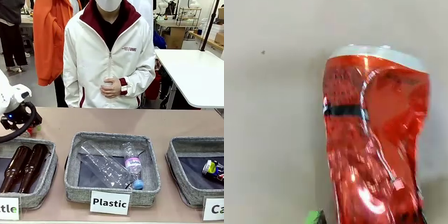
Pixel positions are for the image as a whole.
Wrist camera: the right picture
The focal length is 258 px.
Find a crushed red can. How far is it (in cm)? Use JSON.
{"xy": [378, 173], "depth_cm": 12.0}
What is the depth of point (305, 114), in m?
0.16
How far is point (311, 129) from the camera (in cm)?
15.8
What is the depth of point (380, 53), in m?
0.11
